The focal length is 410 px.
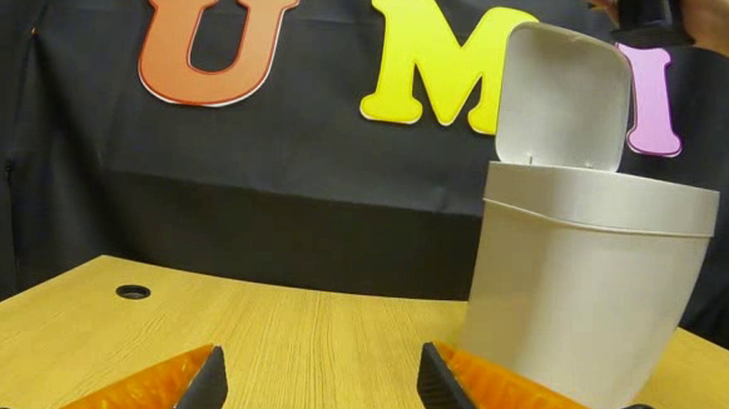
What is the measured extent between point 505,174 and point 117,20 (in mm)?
706

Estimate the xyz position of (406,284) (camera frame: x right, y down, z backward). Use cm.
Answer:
(7.6, 16.1, -69.5)

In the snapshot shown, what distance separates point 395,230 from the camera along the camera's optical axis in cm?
66.6

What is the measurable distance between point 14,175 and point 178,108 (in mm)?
370

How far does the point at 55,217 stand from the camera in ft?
1.924

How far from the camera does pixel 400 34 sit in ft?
2.102

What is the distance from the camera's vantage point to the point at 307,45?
62.4cm

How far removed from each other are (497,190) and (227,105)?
1.506ft

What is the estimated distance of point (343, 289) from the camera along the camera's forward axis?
0.683m

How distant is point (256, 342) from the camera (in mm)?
447

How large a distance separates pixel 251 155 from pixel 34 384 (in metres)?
0.491

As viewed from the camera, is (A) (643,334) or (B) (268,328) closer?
(A) (643,334)

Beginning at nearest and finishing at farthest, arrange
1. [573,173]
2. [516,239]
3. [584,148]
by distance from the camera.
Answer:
[573,173] < [516,239] < [584,148]

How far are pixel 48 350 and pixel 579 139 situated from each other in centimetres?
63.5

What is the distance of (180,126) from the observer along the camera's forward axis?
598 mm

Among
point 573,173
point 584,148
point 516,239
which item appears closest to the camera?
point 573,173

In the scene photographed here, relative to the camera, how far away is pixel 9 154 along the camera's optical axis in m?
0.522

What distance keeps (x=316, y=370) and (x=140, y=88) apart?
1.877 feet

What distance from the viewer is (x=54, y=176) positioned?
57.7cm

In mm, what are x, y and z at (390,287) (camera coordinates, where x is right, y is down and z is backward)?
(47, 166, -693)

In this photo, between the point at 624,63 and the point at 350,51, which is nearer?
the point at 624,63

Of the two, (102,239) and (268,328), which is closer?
(268,328)

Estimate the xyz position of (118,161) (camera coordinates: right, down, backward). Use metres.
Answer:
(-0.416, -0.080, -0.585)
